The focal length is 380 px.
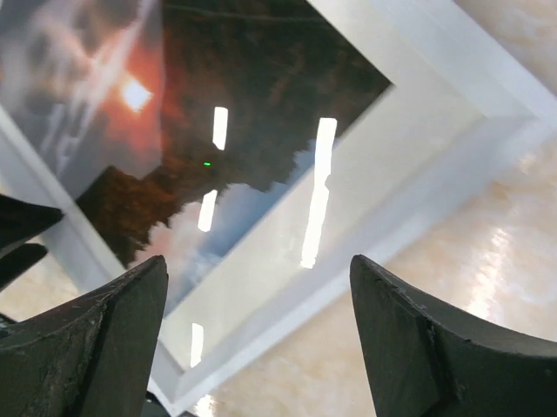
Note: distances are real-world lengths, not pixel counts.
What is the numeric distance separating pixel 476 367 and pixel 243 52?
0.23 meters

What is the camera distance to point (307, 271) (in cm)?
26.2

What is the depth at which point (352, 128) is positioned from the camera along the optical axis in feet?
0.76

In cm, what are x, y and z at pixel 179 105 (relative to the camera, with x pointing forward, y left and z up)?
(27.8, 7.4, 7.7)

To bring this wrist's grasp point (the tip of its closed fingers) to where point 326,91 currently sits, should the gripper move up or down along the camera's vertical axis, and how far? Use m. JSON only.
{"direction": "up", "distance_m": 0.093}

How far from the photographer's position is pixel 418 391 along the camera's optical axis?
8.4 centimetres

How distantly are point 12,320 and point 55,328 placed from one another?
0.47 metres

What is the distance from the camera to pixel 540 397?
5.2 cm

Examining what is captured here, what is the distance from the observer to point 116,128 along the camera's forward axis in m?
0.31

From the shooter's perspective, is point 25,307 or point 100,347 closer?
point 100,347

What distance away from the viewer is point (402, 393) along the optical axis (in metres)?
0.09

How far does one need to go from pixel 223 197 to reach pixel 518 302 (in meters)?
0.20

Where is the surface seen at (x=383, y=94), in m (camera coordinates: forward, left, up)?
(0.219, -0.060, 0.066)

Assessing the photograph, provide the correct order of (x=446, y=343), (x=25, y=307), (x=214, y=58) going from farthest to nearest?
(x=25, y=307), (x=214, y=58), (x=446, y=343)

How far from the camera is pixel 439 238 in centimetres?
22.2

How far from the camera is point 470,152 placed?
20.7 cm

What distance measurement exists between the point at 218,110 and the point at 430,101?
0.14 metres

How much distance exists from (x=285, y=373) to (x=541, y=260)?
188mm

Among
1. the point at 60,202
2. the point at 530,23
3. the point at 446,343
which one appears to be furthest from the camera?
the point at 60,202

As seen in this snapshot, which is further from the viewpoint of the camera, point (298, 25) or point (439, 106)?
point (298, 25)

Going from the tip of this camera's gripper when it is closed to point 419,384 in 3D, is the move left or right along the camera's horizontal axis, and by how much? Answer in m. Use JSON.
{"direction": "right", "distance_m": 0.039}

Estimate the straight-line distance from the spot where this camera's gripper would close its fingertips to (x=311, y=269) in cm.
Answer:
11.8

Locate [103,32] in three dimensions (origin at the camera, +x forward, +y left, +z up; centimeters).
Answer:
(29.5, 14.0, 14.0)

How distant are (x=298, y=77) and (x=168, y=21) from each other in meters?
0.11

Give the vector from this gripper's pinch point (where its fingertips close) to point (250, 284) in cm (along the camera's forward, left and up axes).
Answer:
(13.6, 1.4, -3.6)

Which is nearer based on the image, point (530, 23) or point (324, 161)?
point (530, 23)

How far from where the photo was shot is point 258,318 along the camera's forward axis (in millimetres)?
288
